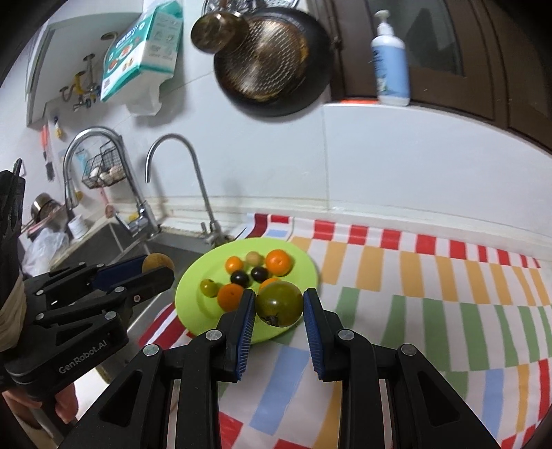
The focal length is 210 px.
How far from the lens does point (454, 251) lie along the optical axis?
305mm

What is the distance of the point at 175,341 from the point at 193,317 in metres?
0.046

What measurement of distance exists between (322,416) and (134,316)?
332 mm

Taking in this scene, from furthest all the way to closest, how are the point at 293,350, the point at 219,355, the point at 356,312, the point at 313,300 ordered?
the point at 356,312
the point at 293,350
the point at 313,300
the point at 219,355

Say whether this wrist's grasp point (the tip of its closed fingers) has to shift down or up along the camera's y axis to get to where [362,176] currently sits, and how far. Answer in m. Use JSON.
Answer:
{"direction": "up", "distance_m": 0.147}

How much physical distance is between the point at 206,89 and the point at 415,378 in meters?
0.511

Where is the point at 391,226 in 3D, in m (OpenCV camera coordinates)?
(0.212, -0.021, 0.365)

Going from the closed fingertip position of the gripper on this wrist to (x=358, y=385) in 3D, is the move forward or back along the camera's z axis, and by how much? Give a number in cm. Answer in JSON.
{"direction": "back", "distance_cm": 8.1}

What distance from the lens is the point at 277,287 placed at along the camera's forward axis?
0.118m

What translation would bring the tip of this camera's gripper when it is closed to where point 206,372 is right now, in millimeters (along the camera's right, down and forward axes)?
(-24, 5, -75)

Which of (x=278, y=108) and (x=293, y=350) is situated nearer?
(x=293, y=350)

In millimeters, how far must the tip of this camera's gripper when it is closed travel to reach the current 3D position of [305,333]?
145

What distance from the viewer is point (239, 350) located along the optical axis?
0.070 metres

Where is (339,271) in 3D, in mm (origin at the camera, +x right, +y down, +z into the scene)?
(95, 53, 328)

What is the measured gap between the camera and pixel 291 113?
32.7 cm

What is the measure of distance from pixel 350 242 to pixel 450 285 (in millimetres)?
205

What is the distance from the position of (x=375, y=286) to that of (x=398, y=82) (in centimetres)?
33.5

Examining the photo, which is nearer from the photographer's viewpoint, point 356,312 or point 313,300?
point 313,300

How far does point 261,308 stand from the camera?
11.4 centimetres

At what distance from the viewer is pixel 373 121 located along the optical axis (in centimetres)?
28.8

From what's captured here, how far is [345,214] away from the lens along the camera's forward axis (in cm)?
39.3

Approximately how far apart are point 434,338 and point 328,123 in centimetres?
36.6

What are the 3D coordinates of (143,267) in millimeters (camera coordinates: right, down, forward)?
(-116, 25, 154)

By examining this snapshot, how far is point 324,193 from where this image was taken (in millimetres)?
403

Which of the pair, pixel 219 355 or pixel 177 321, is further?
pixel 177 321

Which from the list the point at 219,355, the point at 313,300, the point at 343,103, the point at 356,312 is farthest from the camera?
the point at 343,103

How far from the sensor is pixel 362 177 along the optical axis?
0.353 metres
